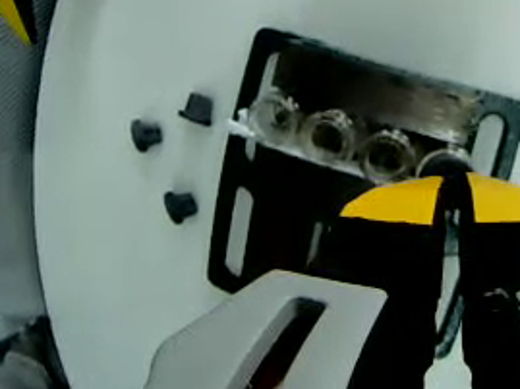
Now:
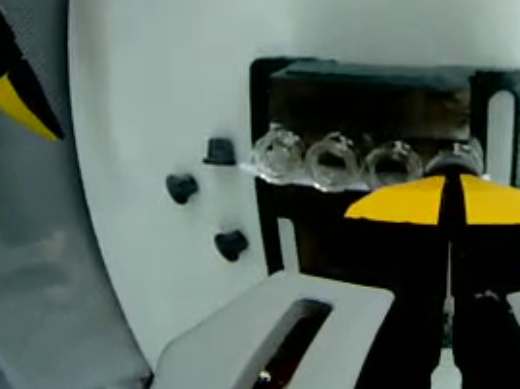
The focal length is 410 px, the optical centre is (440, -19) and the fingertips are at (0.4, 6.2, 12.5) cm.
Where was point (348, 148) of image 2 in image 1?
[348, 126]
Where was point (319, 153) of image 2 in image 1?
[318, 125]
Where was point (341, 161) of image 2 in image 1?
[337, 139]
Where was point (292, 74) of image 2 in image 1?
[308, 45]
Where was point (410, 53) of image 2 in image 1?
[409, 61]
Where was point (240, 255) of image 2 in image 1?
[185, 219]
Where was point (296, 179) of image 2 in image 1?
[285, 146]
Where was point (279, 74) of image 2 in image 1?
[296, 42]
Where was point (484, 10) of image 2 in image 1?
[485, 37]
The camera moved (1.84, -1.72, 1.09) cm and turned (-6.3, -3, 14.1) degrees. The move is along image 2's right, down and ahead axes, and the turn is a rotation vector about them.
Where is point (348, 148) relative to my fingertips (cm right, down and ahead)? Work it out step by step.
Match in image 1: (348, 126)
Lens distortion: large, but it mostly cancels out here
Corrected for the turn = (348, 126) rotated by (6.3, 3, -14.1) degrees = (404, 91)
Shift in y = 91 − 148 = -57 px
Pixels from centre = 91 − (-19) = 110 px
Depth = (focal length × move down − pixels from centre × move ahead) / shift = (410 × (-1.72) − 110 × 1.09) / (-57) = (-705.2 − 119.9) / (-57) = -825.1 / (-57) = 14.5 cm
Right of the camera ≈ -3.5 cm
Down from the camera ≈ 6.4 cm
Offset = (right, down, depth) − fingertips = (-3.5, 6.4, 14.5) − (0.4, 6.2, 12.5) = (-3.9, 0.2, 2.0) cm
Would closing now pinch that exact spot? no
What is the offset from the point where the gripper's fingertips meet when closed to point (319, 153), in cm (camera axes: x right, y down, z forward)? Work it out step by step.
Match in image 1: (318, 125)
Lens distortion: large, but it mostly cancels out here
Corrected for the turn = (318, 125) rotated by (6.3, 3, -14.1) degrees = (376, 96)
Shift in x = 376 − 319 = 57 px
Pixels from centre = 376 − 440 = -64 px
Depth = (focal length × move right − pixels from centre × move ahead) / shift = (410 × 1.84 − (-64) × 1.09) / 57 = (754.4 − (-69.76)) / 57 = 824.16 / 57 = 14.5 cm
Right of the camera ≈ -4.7 cm
Down from the camera ≈ 6.7 cm
Offset = (right, down, depth) − fingertips = (-4.7, 6.7, 14.5) − (0.4, 6.2, 12.5) = (-5.1, 0.5, 2.0) cm
Would closing now pinch that exact spot? no
